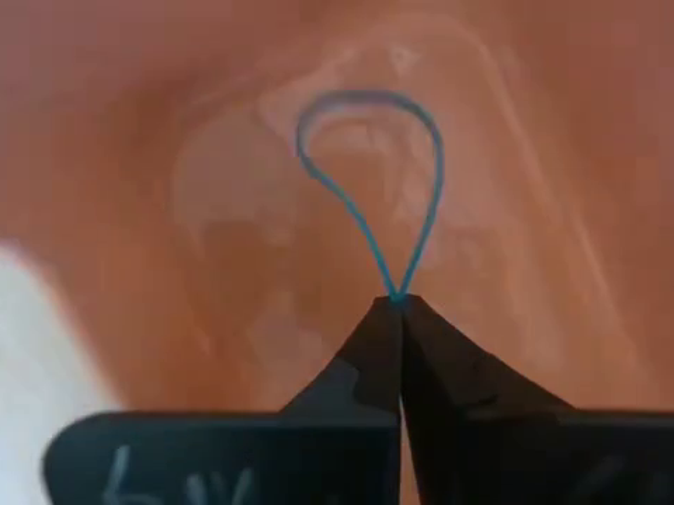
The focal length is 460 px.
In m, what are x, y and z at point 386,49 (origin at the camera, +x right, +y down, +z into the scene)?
(0.014, -0.059, 0.131)

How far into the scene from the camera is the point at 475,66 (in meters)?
0.131

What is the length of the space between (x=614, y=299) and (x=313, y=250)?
93 mm

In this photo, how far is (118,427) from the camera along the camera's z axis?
0.035m

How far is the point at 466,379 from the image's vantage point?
0.067m

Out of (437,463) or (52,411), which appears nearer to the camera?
(437,463)

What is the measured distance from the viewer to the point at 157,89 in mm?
134

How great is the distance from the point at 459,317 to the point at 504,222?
3.2cm

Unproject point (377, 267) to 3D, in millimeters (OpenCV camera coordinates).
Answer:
(12, 4, 139)

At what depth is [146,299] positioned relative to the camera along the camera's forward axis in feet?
0.464

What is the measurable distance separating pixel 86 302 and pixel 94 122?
0.180 ft

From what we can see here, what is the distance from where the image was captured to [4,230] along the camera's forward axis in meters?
0.139

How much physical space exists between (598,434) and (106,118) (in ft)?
0.473

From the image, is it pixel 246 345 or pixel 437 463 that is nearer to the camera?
pixel 437 463

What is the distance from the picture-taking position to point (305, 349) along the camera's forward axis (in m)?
0.142

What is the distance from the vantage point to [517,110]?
13.1 centimetres

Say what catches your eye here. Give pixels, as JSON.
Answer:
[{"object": "thin grey-blue elastic rubber band", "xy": [372, 177]}]
